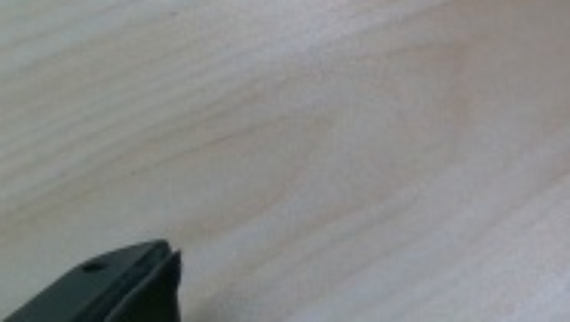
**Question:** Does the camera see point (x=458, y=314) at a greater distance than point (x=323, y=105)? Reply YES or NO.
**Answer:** NO

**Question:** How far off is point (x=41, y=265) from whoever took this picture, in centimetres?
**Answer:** 11.7 cm

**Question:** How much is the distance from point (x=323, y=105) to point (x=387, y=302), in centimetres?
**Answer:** 4.1 cm

